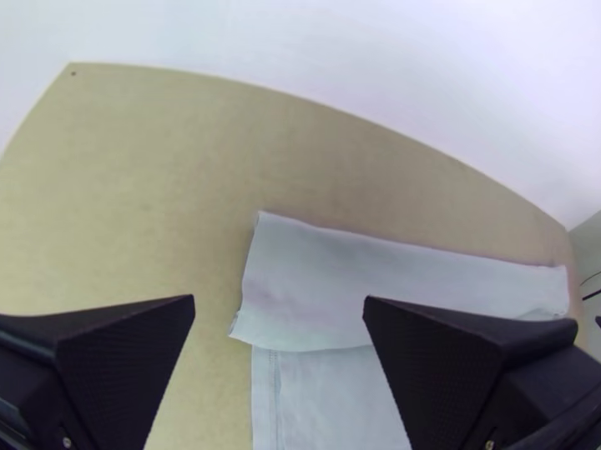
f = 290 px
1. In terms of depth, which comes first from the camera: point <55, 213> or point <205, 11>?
Point <55, 213>
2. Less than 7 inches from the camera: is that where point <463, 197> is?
No
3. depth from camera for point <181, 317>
About 3.5 inches
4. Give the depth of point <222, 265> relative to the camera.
About 8.3 inches
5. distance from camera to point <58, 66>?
About 9.2 inches
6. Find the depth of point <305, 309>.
About 8.7 inches
